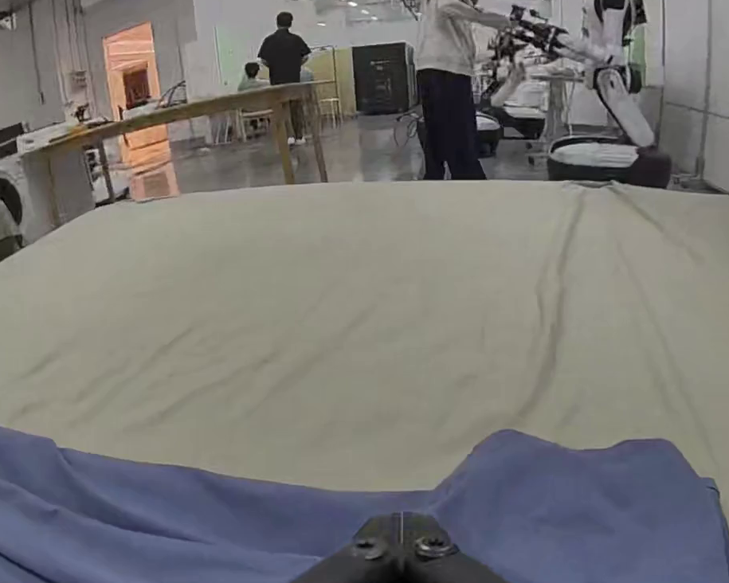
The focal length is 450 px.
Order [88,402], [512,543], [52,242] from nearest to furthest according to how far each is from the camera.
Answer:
1. [512,543]
2. [88,402]
3. [52,242]

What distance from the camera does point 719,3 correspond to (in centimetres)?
197.8

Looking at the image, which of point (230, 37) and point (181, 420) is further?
point (230, 37)

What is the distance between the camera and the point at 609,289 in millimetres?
498

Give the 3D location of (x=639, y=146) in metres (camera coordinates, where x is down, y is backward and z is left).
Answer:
(-0.840, -2.134, -1.509)

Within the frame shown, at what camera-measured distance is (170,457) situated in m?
0.32

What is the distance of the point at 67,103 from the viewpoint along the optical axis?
6.24 m

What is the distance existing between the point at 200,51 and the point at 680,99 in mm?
3394

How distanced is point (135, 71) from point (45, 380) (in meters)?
8.22

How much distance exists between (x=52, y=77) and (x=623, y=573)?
8814 mm

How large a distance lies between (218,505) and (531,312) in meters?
0.36

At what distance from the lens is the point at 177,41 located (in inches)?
242.16

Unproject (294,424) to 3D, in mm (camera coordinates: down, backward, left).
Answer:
(105, -349, 57)

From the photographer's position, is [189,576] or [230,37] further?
[230,37]

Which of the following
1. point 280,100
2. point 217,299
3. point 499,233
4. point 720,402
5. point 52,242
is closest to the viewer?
point 720,402

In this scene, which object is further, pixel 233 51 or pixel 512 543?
pixel 233 51

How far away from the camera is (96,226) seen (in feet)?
3.82

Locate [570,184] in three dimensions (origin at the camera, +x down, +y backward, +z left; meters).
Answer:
(-0.267, -1.000, -0.491)

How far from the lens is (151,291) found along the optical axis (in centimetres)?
64.9

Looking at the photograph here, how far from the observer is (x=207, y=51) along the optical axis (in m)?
1.98

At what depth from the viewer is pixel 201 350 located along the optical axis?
1.544 feet

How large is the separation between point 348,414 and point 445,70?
2397 mm

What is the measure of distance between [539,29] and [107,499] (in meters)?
2.48
